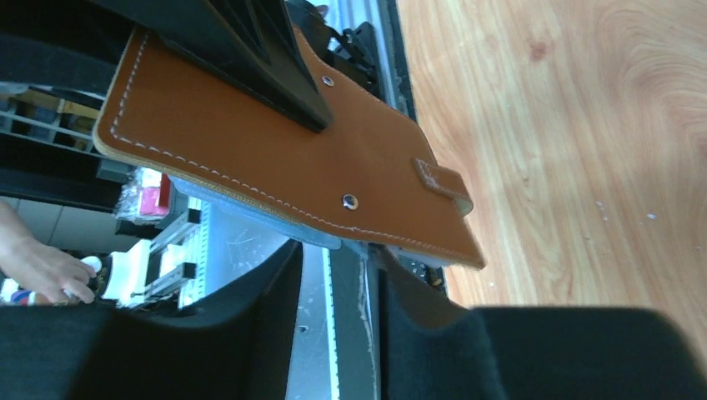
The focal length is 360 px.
> Range to the holder seen at (275, 150) in cm?
Around 11.3 centimetres.
> Which is the more distant of point (326, 352) and point (74, 159)?
Point (74, 159).
> Please determine how far apart point (97, 73) and the holder seen at (275, 150) are. Give it in cm.
Around 5.2 centimetres.
> Depth reading at point (104, 261) in cm?
Around 82.6 centimetres.
